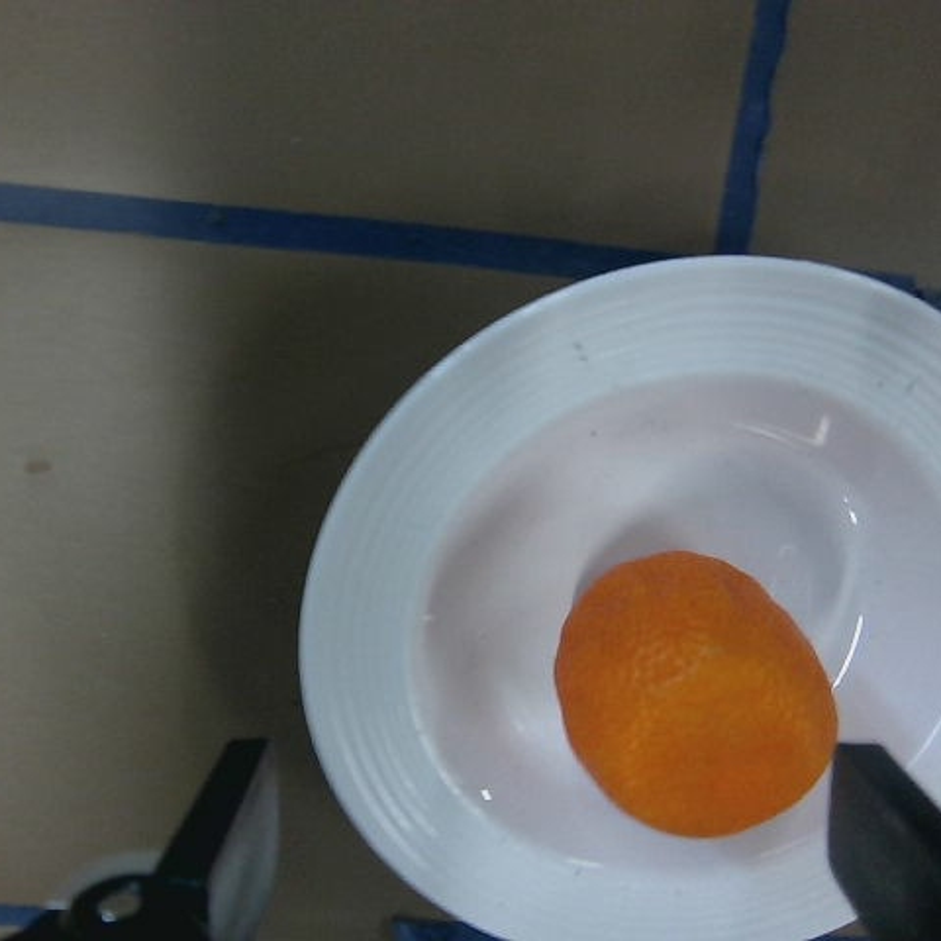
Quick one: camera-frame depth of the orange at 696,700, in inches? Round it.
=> Around 9 in
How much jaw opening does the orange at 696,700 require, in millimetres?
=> Around 64 mm
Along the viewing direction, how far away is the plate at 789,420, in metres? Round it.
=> Around 0.25 m
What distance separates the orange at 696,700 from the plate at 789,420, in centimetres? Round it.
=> Around 8 cm
